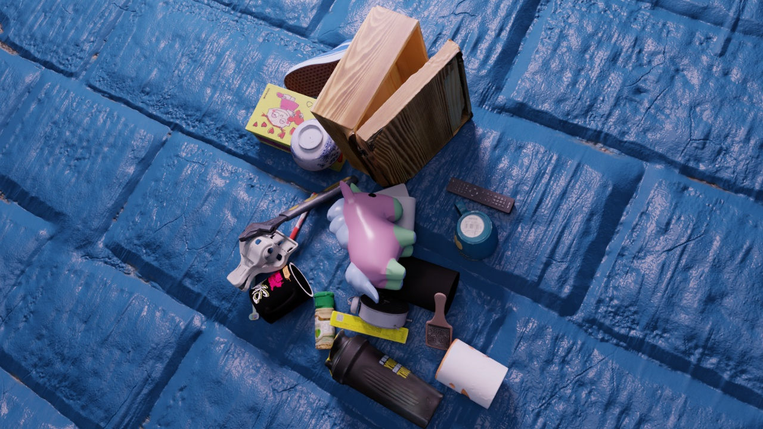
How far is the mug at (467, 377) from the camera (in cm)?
97.4
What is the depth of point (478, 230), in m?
0.99
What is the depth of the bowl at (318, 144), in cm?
110.8
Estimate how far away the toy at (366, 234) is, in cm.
98.9
